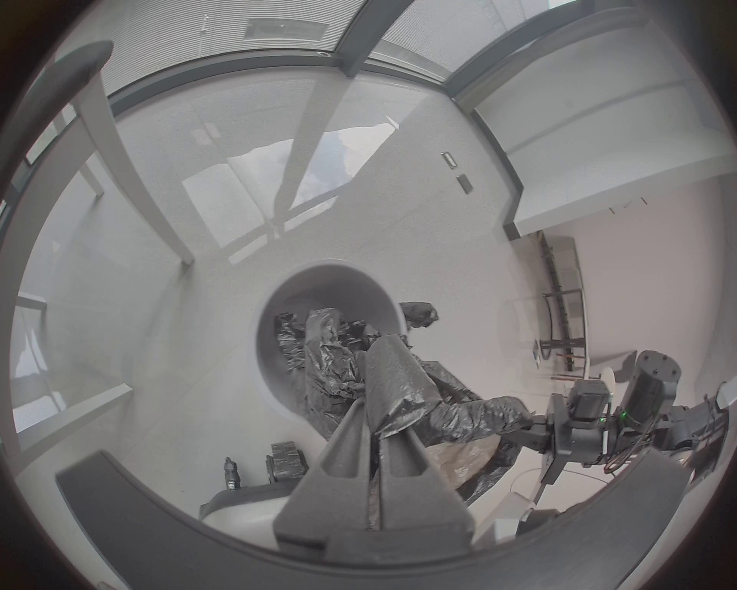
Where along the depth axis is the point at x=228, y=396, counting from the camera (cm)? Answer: 35.2 centimetres
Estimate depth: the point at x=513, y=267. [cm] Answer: 124.5 centimetres
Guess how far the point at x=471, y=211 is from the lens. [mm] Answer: 1018 millimetres
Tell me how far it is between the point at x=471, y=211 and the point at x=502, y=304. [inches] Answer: 22.9 inches
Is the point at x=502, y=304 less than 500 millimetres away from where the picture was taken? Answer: nope
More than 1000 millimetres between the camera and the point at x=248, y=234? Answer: nope
